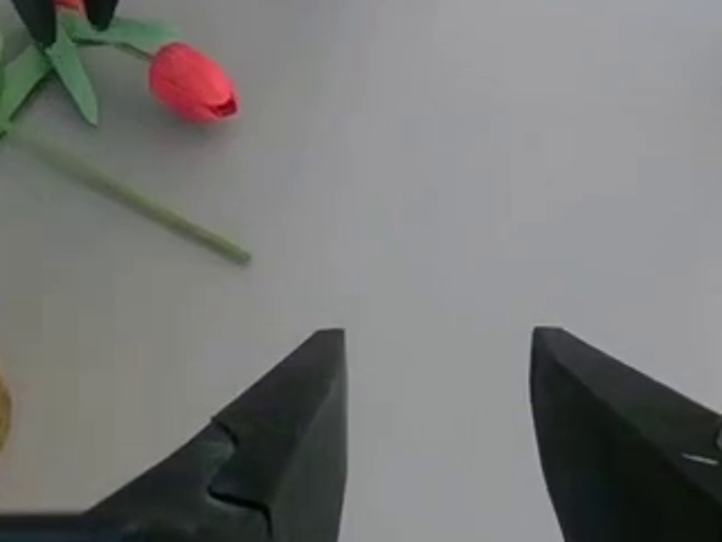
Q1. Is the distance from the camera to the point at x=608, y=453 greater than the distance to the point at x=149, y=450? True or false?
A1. false

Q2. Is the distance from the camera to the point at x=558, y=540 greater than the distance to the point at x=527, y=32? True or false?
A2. false

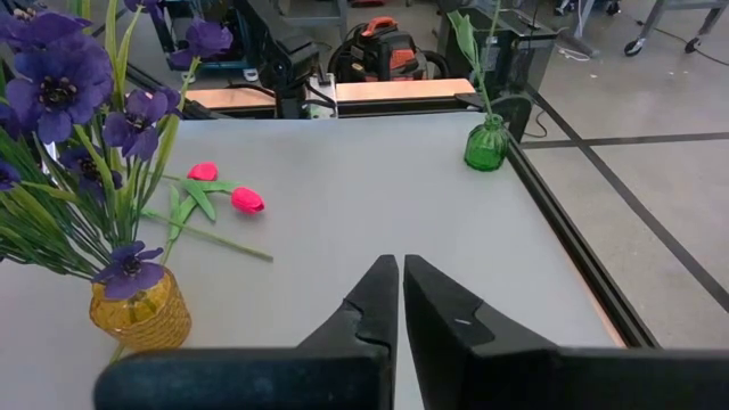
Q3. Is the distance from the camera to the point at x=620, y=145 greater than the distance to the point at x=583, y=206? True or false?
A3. true

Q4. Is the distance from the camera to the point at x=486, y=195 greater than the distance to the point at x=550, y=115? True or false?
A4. false

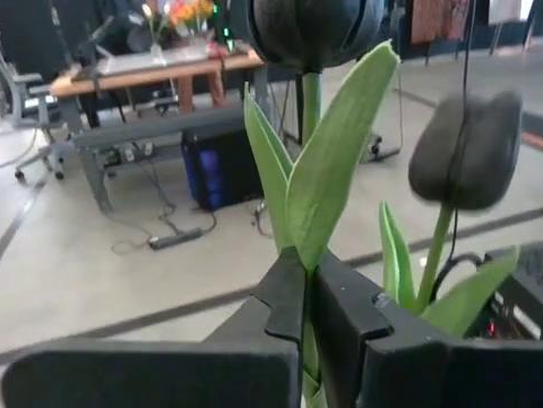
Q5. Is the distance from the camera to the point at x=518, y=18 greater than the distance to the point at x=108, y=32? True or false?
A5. true

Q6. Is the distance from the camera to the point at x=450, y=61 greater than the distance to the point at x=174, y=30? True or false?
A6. true

